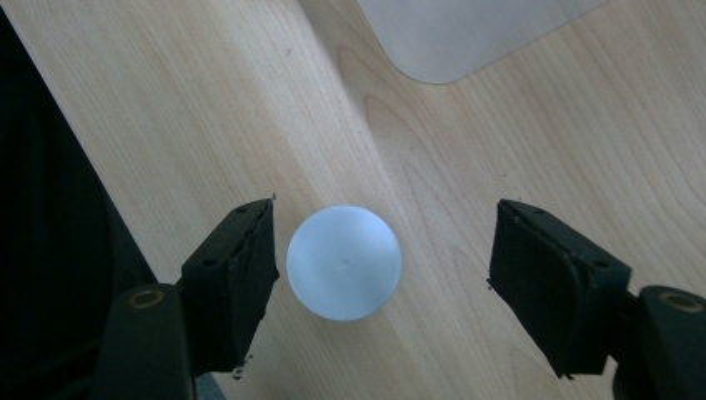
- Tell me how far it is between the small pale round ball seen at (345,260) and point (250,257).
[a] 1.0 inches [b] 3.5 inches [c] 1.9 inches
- [c]
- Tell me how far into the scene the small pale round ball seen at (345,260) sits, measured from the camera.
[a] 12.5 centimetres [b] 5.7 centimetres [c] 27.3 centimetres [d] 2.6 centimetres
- [a]
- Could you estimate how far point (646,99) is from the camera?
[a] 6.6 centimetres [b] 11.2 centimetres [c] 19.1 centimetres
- [c]
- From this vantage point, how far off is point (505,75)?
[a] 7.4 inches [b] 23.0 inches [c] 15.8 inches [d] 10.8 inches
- [a]
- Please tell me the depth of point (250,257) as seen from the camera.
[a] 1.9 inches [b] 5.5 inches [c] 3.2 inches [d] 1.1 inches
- [c]
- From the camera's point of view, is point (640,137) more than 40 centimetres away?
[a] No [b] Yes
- [a]
